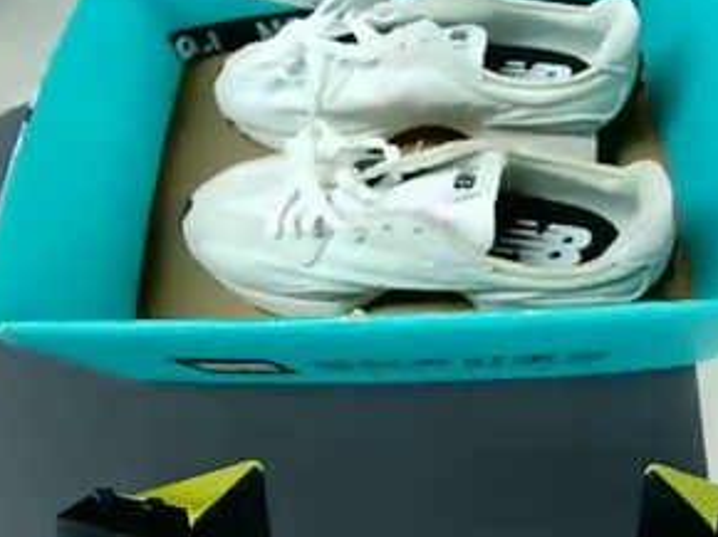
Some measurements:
(1) How far does the camera sit from the surface at x=583, y=357?
a. 24.3 centimeters b. 5.4 centimeters c. 11.4 centimeters d. 2.5 centimeters
Solution: a.
(2) What is the distance between the camera and the surface at x=362, y=424?
a. 31.9 centimeters b. 16.1 centimeters c. 11.4 centimeters d. 22.6 centimeters
Solution: a.
(3) Depth-wise, the surface at x=77, y=149 or the surface at x=241, y=345: which comes first?
a. the surface at x=241, y=345 b. the surface at x=77, y=149
Solution: a.
(4) Find out if the surface at x=640, y=426 is farther than 10 centimeters from the camera
a. Yes b. No
Solution: a.
(5) Where along the depth axis is the surface at x=313, y=176, counting from the camera?
a. 57.4 centimeters b. 260.5 centimeters c. 26.9 centimeters d. 122.2 centimeters
Solution: c.
(6) Give me the depth of the surface at x=533, y=199.
a. 28.8 centimeters b. 49.3 centimeters
Solution: a.
